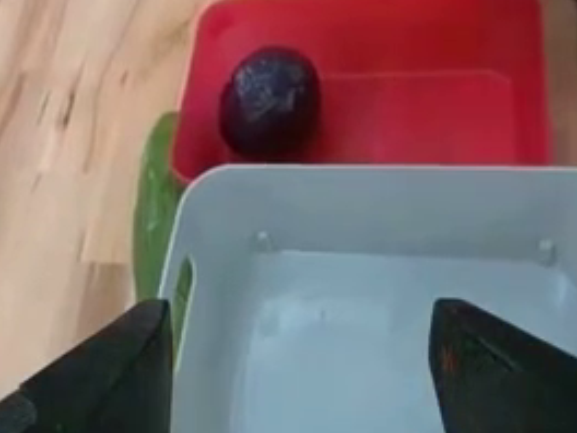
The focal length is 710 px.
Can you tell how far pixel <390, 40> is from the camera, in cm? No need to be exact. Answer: 42 centimetres or so.
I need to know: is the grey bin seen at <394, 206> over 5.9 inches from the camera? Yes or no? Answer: Yes
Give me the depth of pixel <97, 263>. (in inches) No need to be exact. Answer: Maybe 16 inches.
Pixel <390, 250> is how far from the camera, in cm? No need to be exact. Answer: 38 centimetres or so.
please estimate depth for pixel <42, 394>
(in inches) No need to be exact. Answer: 3 inches, roughly.
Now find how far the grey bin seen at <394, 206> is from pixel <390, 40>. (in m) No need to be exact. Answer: Somewhere around 0.13 metres.
